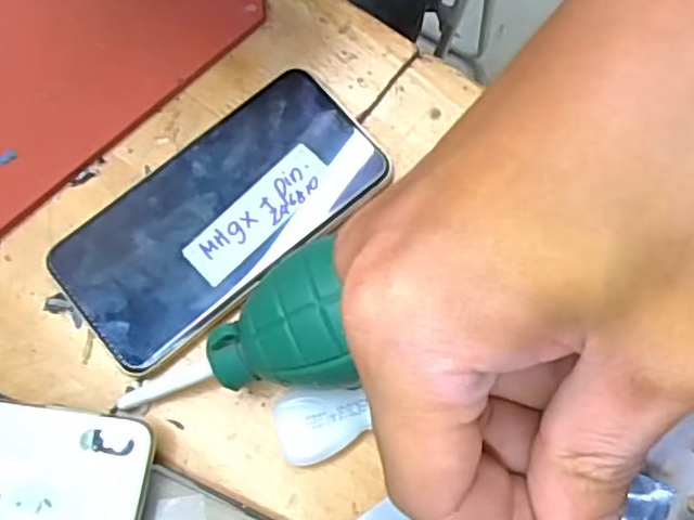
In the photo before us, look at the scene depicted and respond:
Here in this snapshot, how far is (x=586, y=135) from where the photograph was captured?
0.121 metres

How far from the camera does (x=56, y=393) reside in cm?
31.3

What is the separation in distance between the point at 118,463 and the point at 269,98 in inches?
7.08

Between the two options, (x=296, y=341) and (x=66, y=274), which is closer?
(x=296, y=341)

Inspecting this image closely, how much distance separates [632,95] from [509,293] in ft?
0.130

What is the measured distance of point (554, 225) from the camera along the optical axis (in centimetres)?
11.9

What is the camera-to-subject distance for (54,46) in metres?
0.351

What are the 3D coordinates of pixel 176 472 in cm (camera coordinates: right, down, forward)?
(-7.3, 9.1, 30.2)

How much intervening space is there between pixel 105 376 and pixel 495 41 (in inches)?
37.80

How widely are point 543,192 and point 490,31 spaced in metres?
1.070

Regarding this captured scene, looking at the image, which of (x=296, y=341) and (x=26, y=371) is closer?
(x=296, y=341)

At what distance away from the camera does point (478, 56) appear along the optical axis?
110.2 cm

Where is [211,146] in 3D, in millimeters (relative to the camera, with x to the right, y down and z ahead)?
(-65, -54, 337)

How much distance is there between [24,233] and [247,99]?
0.124 meters

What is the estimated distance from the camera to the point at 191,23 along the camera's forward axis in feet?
1.172

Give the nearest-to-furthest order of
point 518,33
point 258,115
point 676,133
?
point 676,133
point 258,115
point 518,33

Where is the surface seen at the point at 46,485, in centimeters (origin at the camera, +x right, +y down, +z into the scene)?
(-12.0, 9.0, 28.0)

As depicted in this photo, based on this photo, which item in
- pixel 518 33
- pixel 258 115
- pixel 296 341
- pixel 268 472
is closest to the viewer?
pixel 296 341

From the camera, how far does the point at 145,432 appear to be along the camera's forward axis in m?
0.289

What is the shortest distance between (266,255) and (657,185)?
0.222 metres

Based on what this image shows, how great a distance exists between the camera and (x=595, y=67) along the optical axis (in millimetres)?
124

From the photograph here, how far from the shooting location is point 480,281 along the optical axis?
121 millimetres

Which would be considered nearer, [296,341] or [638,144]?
[638,144]
